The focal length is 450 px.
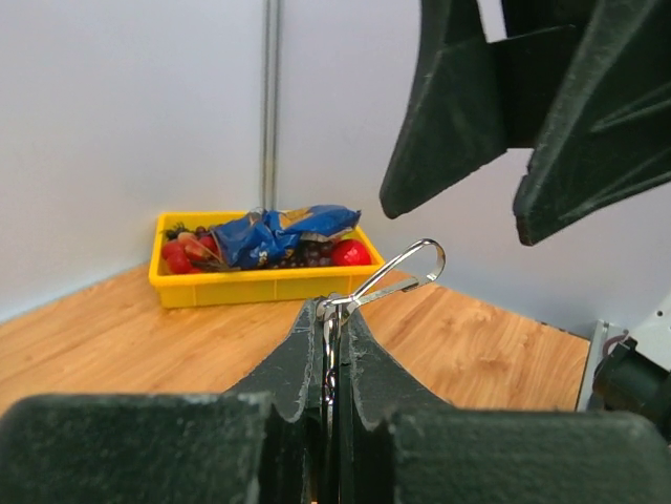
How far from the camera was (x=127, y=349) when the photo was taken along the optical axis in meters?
0.61

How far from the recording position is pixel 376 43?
0.82 m

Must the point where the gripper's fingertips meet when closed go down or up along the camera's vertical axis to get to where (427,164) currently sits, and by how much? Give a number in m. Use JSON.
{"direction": "up", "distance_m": 0.056}

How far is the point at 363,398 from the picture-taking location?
7.1cm

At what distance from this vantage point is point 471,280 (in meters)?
0.87

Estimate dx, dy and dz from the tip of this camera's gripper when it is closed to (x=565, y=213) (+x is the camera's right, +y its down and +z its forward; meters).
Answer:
(0.069, -0.030, -0.017)

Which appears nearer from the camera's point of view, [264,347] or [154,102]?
[264,347]

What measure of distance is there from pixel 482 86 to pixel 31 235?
2.272 ft

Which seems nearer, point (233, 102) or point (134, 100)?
point (134, 100)

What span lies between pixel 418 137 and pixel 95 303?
2.162 ft

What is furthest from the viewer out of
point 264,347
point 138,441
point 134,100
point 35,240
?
point 134,100

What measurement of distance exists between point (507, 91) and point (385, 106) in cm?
68.5

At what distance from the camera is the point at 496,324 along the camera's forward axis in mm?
742

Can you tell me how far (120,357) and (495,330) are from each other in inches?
21.93

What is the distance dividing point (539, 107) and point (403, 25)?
2.236ft

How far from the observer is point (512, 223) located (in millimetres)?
796

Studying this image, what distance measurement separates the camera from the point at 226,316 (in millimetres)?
695

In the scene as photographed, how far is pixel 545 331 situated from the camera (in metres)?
0.74

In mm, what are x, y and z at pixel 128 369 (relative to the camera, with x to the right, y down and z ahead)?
(-265, 150, 575)

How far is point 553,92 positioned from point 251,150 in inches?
34.32

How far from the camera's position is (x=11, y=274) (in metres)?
0.65

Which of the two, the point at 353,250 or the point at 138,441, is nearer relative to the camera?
the point at 138,441

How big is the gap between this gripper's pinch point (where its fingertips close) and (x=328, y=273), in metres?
0.58

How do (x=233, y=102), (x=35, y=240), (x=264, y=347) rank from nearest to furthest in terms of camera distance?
(x=264, y=347) → (x=35, y=240) → (x=233, y=102)

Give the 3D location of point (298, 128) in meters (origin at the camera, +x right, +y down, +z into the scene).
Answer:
(-0.081, -0.265, 0.978)

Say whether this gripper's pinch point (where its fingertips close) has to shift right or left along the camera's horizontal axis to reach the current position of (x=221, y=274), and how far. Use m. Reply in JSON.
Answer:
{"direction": "left", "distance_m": 0.170}

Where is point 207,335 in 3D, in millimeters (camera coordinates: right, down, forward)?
(-185, 120, 649)
